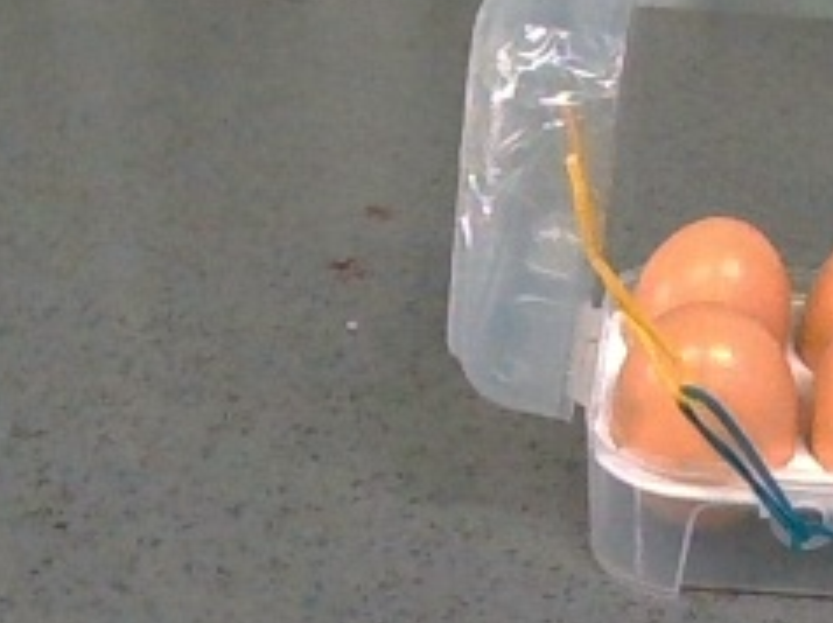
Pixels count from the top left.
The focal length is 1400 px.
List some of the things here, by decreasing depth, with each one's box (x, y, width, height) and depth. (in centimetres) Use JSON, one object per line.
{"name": "brown egg", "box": [634, 217, 157, 126], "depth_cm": 34.3}
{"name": "brown egg", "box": [609, 304, 189, 172], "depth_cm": 30.8}

